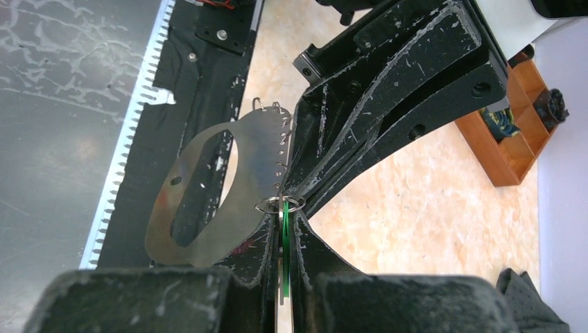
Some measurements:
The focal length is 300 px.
Q1. Give me the depth of the spot at pixel (x=469, y=166). (Unit: inches)
A1. 23.5 inches.

Q2. Give me the depth of the spot at pixel (x=296, y=186). (Unit: inches)
A2. 6.0 inches.

Q3. Give me the depth of the spot at pixel (x=404, y=262). (Unit: inches)
A3. 19.6 inches.

Q4. Give me the depth of the spot at pixel (x=315, y=128). (Unit: inches)
A4. 7.0 inches.

Q5. Give me the depth of the spot at pixel (x=543, y=194). (Unit: inches)
A5. 27.1 inches.

Q6. Give me the depth of the spot at pixel (x=7, y=143). (Unit: inches)
A6. 12.0 inches.

Q7. Compute the depth of the spot at pixel (x=439, y=28) in camera coordinates. (Unit: inches)
A7. 4.8 inches.

